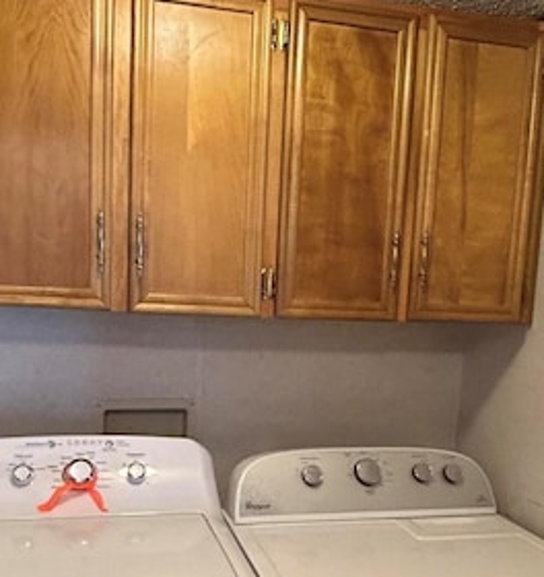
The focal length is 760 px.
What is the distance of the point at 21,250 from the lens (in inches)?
66.2

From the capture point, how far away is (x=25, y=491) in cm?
171

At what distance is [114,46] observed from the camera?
5.69 ft

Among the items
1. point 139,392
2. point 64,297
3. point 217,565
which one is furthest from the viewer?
point 139,392

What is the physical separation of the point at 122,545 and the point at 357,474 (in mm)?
689

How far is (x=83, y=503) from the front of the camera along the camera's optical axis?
1.72 meters

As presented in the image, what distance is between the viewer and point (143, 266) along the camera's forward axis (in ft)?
5.74

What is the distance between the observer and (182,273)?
69.8 inches

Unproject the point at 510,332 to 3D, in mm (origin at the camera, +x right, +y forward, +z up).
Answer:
(654, 2105, -131)

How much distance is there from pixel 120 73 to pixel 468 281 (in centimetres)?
95

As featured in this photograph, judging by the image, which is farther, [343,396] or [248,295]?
[343,396]

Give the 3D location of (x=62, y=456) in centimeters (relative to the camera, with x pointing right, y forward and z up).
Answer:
(-50, 177, -41)

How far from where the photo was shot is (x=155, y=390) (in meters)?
2.11

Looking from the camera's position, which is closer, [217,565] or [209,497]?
[217,565]

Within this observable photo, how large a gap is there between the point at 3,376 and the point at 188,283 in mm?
618

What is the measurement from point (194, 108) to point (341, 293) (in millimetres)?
532

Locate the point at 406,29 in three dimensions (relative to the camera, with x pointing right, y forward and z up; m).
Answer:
(0.31, 1.92, 0.57)

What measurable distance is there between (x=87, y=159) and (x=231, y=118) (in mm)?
336

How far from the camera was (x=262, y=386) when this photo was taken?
219 cm

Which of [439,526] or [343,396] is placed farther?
[343,396]

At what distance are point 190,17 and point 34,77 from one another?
14.2 inches

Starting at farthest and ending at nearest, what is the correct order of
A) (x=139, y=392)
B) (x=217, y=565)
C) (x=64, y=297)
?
(x=139, y=392), (x=64, y=297), (x=217, y=565)

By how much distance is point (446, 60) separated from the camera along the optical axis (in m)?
1.94
